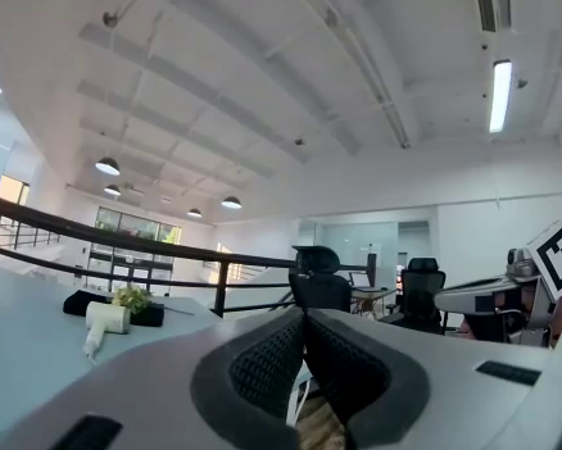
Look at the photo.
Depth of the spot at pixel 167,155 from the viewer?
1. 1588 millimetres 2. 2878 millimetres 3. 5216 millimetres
3. 5216 millimetres
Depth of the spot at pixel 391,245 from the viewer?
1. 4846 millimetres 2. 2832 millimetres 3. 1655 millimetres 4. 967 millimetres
1. 4846 millimetres
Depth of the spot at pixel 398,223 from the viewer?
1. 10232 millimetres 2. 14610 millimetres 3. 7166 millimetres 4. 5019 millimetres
4. 5019 millimetres
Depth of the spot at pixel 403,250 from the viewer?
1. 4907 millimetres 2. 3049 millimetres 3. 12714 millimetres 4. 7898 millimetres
1. 4907 millimetres
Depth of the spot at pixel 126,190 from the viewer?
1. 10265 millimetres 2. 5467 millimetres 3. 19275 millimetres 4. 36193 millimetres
2. 5467 millimetres
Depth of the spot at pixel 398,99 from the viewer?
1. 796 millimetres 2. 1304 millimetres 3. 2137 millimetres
3. 2137 millimetres
